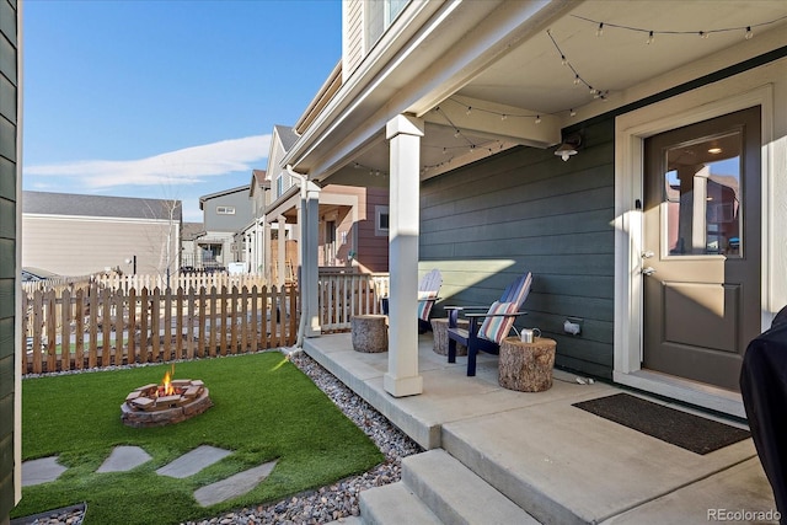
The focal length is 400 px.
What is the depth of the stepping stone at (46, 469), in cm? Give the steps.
Edge pixels: (21, 477), (66, 468)
True size ~ 27.9 cm
Size in the image = sqrt((66 - 21)**2 + (477 - 468)**2) = 46 px
Distance = focal length * true size / size in the image = 400 * 27.9 / 46 = 242.6 cm
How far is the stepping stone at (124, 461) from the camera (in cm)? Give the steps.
Edge pixels: (104, 460), (151, 458)
True size ~ 30.7 cm
Size in the image = sqrt((151 - 104)**2 + (460 - 458)**2) = 47 px
Distance = focal length * true size / size in the image = 400 * 30.7 / 47 = 261.3 cm
